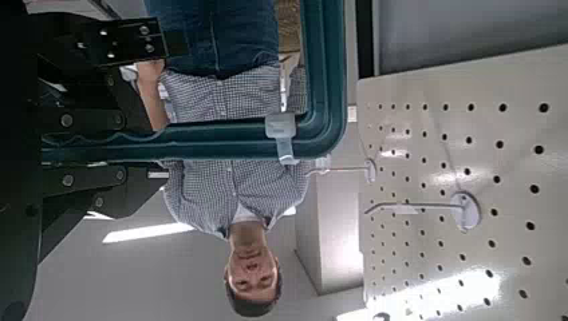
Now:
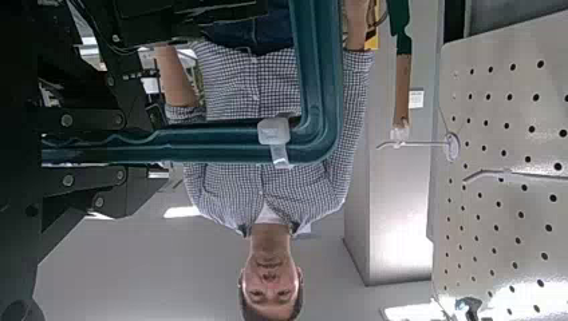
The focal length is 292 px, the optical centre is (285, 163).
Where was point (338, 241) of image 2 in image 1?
[291, 252]
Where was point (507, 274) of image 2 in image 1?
[416, 284]
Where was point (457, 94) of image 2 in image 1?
[371, 125]
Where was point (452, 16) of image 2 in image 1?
[363, 56]
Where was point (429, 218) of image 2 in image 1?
[360, 233]
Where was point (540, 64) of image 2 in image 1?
[425, 107]
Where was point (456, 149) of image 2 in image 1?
[373, 173]
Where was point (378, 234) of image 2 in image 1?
[327, 244]
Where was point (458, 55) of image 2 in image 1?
[370, 91]
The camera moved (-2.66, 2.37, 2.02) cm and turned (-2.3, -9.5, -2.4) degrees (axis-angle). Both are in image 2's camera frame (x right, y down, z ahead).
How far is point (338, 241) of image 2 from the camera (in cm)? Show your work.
Match in image 1: (291, 252)
Lens distortion: small
Without the rotation = (291, 252) rotated by (2.3, 9.5, 2.4) degrees = (336, 242)
Parallax in x = 336 - 338 = -2 px, too small to triangulate
Depth: about 319.8 cm
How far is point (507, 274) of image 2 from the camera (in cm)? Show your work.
Match in image 1: (416, 284)
Lens distortion: small
Without the rotation = (416, 284) rotated by (2.3, 9.5, 2.4) degrees = (471, 288)
Parallax in x = 471 - 507 = -36 px
Pixels from centre = 471 - 285 = 186 px
Depth = (focal length * move right - pixels from centre * move ahead) / parallax = (292 * (-2.66) - 186 * 2.02) / (-36) = (-776.72 - 375.72) / (-36) = -1152.44 / (-36) = 32.0 cm
